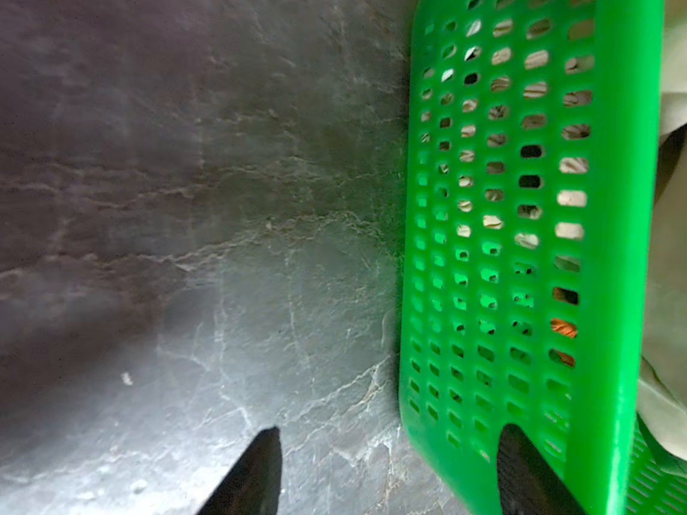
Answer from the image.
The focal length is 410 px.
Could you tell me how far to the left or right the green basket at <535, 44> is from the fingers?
From here, 42 millimetres to the right.
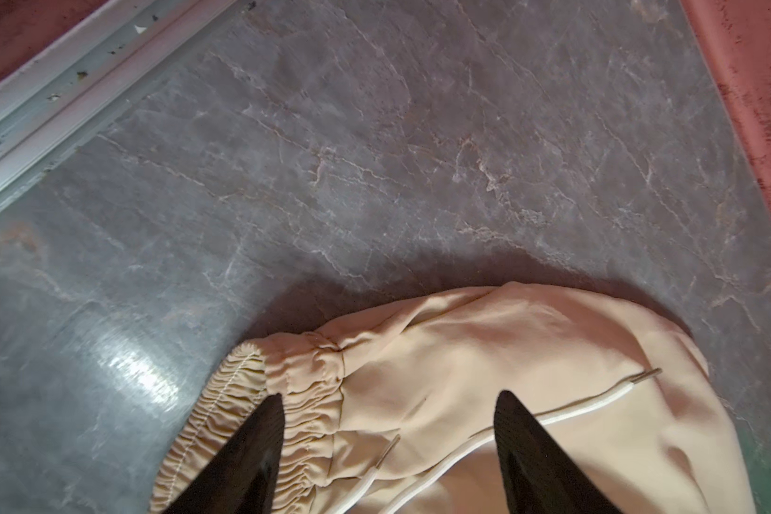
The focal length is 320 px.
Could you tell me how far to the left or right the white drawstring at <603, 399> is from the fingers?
From here, 146 millimetres to the right.
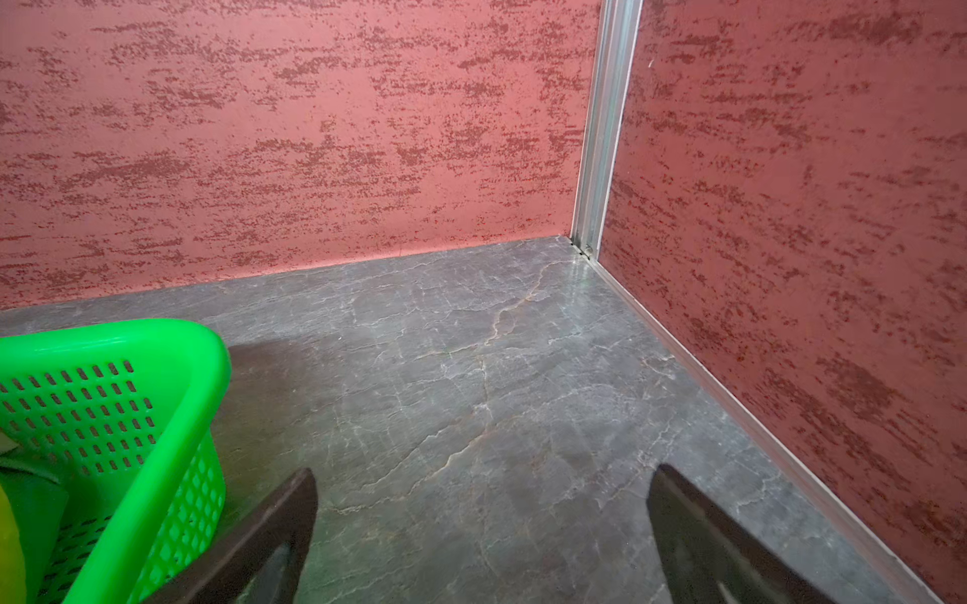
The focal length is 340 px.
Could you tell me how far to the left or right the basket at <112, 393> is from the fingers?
From here, 210 millimetres to the left.
